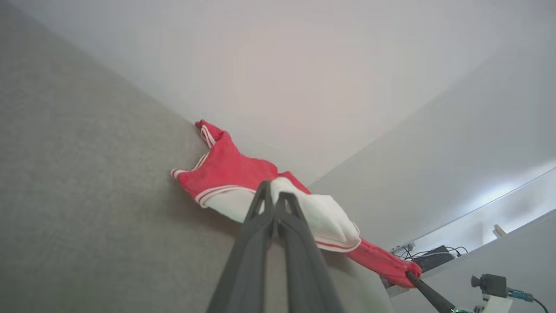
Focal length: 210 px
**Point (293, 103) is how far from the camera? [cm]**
54.7

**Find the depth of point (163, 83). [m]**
0.455

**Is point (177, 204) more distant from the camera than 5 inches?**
yep

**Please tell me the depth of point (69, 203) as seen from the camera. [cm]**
14.9

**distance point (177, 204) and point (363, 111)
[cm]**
53.2

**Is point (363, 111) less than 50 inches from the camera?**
yep

